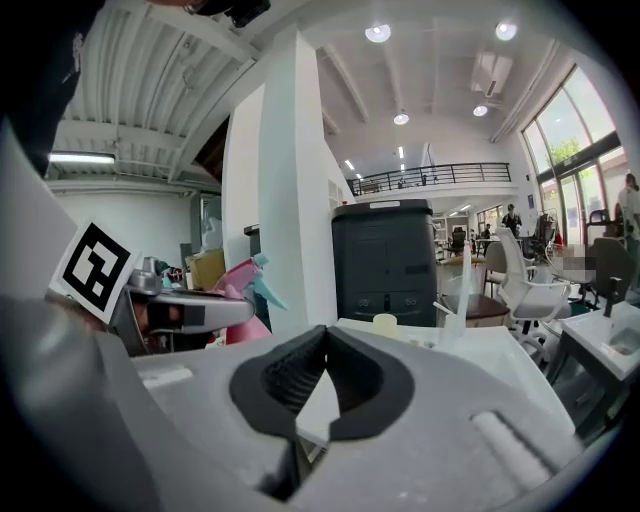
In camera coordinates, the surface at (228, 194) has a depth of 1.1 m.
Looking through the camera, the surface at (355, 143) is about 5.0 m away.
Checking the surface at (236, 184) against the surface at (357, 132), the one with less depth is the surface at (236, 184).
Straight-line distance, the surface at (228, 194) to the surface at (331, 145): 5.6 m.
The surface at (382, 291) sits 0.7 m from the camera.
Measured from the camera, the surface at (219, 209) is 1.8 m away.
